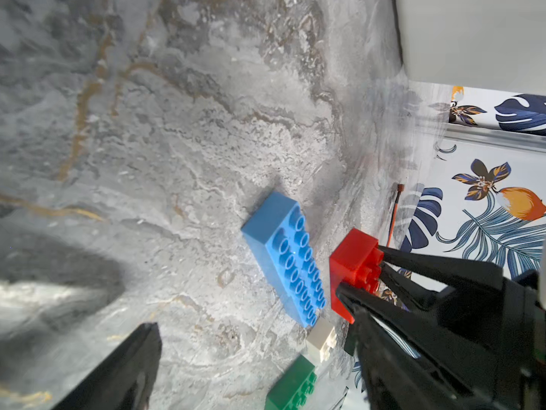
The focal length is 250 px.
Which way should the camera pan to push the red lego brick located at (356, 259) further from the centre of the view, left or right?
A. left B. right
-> A
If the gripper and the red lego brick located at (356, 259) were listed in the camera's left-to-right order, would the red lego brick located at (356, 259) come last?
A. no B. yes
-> B
